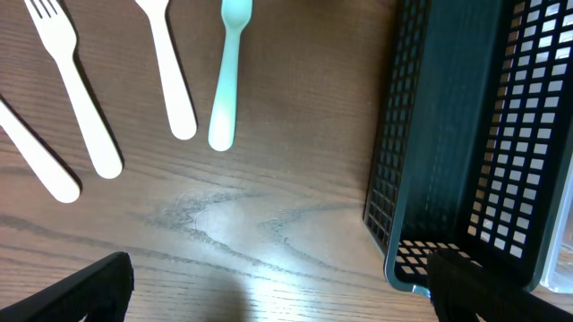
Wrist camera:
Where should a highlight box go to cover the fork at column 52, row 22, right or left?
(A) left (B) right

(A) left

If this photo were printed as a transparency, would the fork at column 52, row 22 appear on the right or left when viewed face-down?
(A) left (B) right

(B) right

